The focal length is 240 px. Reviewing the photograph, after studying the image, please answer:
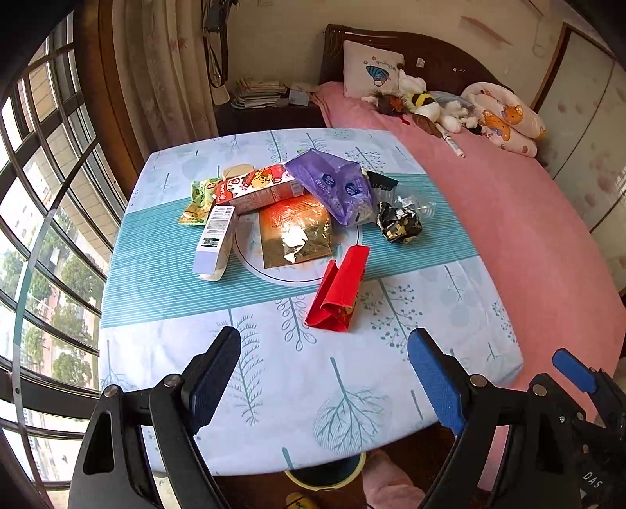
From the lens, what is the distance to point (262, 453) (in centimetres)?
24.7

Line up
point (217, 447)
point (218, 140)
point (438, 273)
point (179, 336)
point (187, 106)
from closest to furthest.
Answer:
point (217, 447) < point (179, 336) < point (438, 273) < point (218, 140) < point (187, 106)

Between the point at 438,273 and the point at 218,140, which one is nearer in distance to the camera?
the point at 438,273

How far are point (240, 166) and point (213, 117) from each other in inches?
34.11

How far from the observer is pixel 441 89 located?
1351 millimetres

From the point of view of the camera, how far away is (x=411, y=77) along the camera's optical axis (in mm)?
1085

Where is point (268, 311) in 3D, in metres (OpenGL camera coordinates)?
(-0.079, -0.067, -0.356)

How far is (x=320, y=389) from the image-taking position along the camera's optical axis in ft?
1.01

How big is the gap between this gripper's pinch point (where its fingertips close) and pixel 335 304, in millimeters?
193

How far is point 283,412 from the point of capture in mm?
284

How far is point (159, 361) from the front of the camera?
288 millimetres

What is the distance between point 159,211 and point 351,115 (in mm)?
1033

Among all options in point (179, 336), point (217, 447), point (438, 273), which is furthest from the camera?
point (438, 273)

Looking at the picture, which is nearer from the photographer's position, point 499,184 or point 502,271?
point 502,271

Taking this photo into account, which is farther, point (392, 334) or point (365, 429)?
point (392, 334)

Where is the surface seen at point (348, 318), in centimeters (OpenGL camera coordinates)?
(4.0, -7.5, -35.4)

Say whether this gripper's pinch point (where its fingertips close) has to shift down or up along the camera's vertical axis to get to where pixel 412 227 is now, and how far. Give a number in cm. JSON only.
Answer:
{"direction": "up", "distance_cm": 10.4}

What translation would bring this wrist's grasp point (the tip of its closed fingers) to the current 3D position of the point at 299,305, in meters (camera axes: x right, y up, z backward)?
(-0.034, -0.024, -0.236)

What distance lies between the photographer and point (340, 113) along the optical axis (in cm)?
110.4

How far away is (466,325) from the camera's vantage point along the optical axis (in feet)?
1.24

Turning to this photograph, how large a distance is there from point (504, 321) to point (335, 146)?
597 mm

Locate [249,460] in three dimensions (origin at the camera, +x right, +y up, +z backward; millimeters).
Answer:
(-96, -258, -237)

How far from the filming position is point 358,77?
1.10m

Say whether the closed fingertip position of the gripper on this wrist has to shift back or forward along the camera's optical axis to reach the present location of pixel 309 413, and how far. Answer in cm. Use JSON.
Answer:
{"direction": "forward", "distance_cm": 15.8}

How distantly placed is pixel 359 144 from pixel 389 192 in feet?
0.83

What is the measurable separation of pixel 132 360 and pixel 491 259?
943 millimetres

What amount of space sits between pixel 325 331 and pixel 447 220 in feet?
1.28
